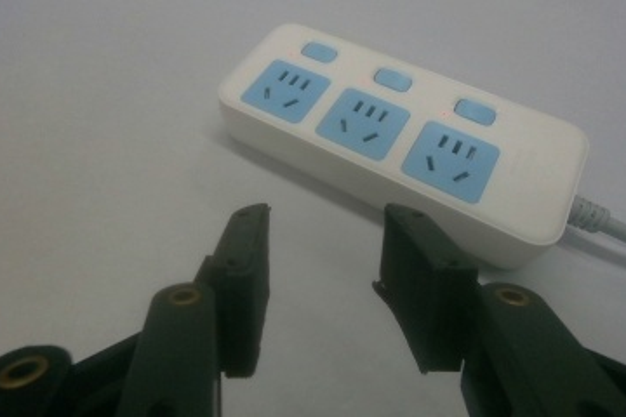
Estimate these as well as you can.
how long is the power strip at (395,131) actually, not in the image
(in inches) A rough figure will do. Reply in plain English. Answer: At its longest, the power strip at (395,131) measures roughly 6 in.
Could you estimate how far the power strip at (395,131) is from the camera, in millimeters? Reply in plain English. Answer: In this image, the depth of the power strip at (395,131) is roughly 172 mm.
